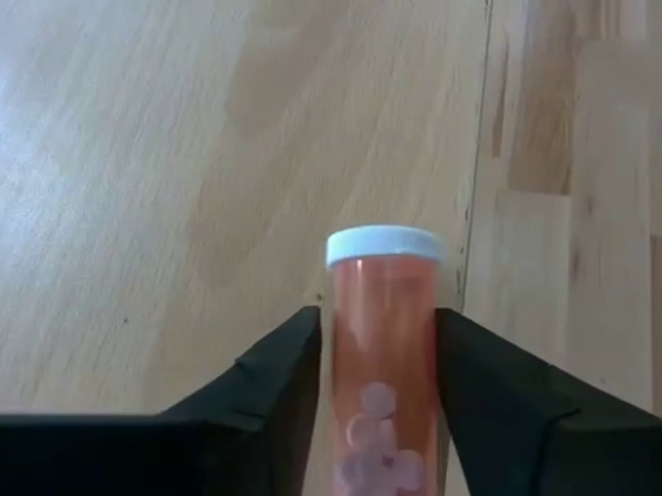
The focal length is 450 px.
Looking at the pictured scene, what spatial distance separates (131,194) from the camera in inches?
5.51

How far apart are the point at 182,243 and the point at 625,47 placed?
1.046ft

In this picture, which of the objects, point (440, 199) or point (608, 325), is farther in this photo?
point (608, 325)

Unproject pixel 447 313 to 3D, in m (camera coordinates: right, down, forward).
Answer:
(0.026, 0.015, 0.100)

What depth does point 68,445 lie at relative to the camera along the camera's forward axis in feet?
0.11

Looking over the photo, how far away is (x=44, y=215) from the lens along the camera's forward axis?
143 mm

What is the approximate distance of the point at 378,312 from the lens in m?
0.09

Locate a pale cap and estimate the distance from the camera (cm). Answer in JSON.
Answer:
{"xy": [384, 244], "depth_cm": 9.2}

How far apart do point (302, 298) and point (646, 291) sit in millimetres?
223

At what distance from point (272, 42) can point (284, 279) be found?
0.269 ft

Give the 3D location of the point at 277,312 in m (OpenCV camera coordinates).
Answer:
(-0.014, 0.017, 0.121)

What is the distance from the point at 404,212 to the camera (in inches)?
4.87

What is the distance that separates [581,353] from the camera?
9.47 inches

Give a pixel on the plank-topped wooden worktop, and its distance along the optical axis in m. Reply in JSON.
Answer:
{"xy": [629, 207], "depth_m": 0.260}

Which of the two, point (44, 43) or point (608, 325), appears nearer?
point (44, 43)

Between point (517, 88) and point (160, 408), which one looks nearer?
point (160, 408)

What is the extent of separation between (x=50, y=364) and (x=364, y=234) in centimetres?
10.0

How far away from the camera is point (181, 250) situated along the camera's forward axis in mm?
131

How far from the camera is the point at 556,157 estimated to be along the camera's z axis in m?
0.28
